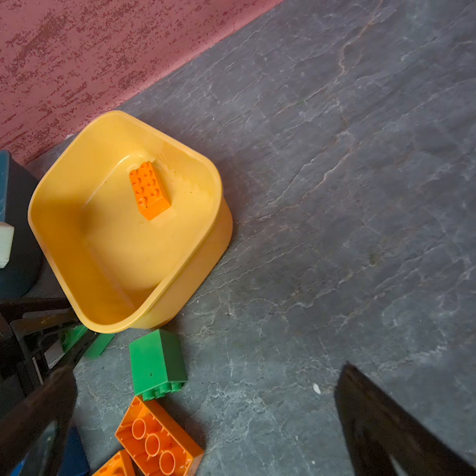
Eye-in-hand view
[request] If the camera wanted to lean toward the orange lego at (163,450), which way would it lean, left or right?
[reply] left
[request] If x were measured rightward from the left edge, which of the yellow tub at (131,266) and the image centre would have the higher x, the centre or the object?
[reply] the centre
